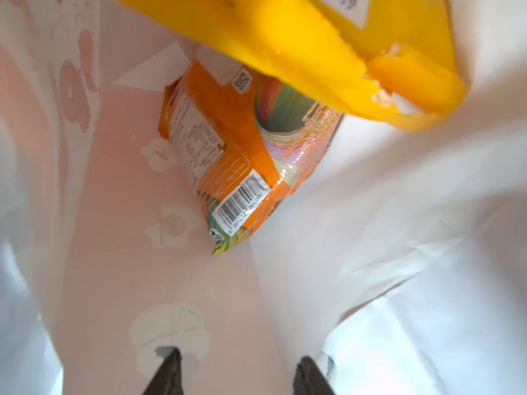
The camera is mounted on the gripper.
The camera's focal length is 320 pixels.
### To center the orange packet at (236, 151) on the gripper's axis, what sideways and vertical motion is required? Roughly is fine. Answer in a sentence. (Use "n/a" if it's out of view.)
Adjust 1 millimeter to the right and 18 millimeters up.

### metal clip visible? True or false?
False.

